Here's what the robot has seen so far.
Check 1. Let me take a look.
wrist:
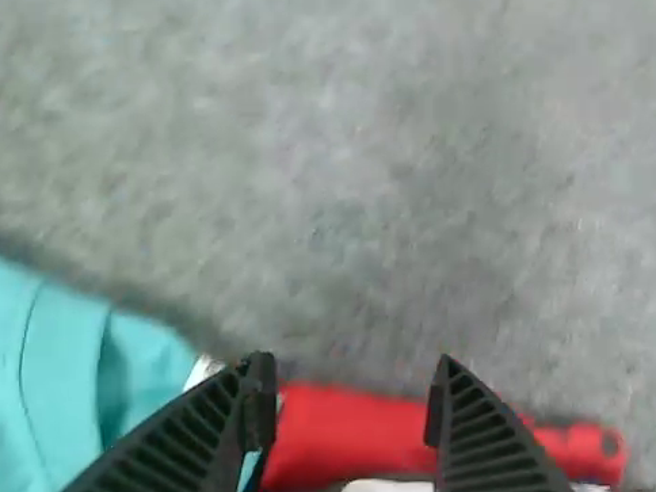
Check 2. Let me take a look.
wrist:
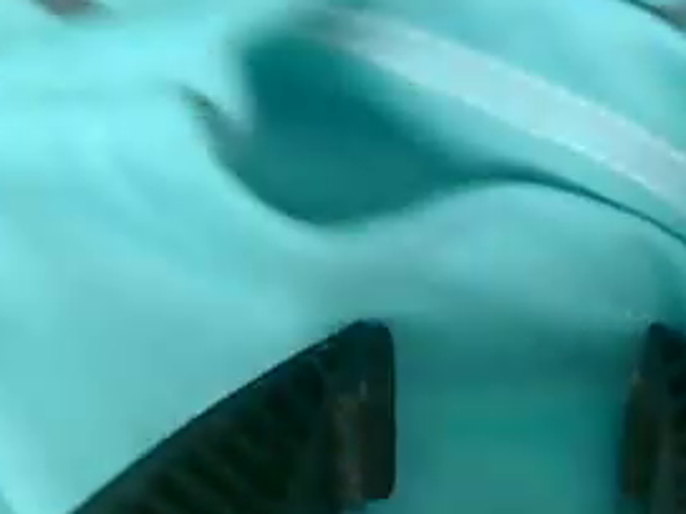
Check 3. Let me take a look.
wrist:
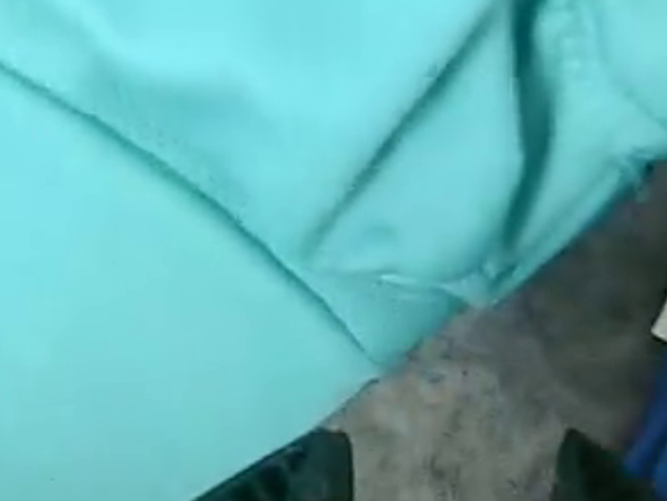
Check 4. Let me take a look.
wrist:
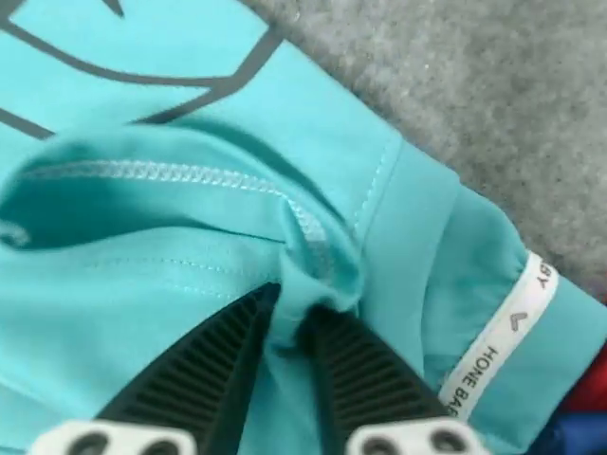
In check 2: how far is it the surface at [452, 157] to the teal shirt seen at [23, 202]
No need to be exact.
Approximately 0.05 m
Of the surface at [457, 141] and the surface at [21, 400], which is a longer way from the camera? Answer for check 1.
The surface at [457, 141]
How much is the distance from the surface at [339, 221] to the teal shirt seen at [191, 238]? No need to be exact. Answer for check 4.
Approximately 0.04 m
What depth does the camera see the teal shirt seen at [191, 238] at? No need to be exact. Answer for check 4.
Approximately 0.12 m
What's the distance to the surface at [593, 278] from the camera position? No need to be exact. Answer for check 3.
Approximately 0.16 m
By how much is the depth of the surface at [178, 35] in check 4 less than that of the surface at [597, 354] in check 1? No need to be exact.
0.15 m
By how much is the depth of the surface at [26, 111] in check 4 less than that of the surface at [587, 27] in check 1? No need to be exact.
0.17 m
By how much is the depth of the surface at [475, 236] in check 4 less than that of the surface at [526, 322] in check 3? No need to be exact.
0.04 m
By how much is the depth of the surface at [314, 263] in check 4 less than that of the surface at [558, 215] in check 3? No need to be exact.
0.03 m
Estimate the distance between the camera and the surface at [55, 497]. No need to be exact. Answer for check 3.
Approximately 0.18 m
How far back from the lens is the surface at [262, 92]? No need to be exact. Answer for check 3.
Approximately 0.15 m
